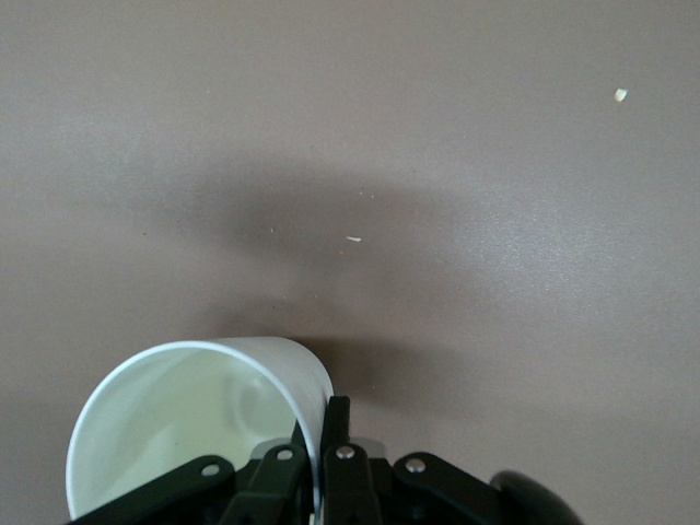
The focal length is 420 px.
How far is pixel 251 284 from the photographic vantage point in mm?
201

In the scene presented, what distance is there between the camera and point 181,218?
0.20m

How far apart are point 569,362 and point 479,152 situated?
0.10 metres

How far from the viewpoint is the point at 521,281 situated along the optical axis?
0.18 meters

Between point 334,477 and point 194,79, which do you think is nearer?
point 334,477

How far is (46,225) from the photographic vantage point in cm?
21.3

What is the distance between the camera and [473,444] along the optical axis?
19.2cm

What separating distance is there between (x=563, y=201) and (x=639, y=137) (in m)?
0.04

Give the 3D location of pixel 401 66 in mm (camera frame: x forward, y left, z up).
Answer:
(185, -22, 87)

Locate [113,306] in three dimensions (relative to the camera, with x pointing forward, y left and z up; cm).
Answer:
(21.1, 12.0, -2.1)

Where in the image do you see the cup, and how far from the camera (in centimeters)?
[165,420], 16.3 centimeters

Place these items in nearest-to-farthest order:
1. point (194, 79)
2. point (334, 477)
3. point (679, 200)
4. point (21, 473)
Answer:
1. point (334, 477)
2. point (679, 200)
3. point (194, 79)
4. point (21, 473)

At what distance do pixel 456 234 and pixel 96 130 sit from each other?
180 mm

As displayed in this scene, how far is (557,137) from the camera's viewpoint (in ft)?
0.59

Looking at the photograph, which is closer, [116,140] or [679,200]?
[679,200]

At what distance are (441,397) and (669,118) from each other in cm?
15.2

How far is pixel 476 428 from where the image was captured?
0.19 metres

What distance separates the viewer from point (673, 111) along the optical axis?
172mm
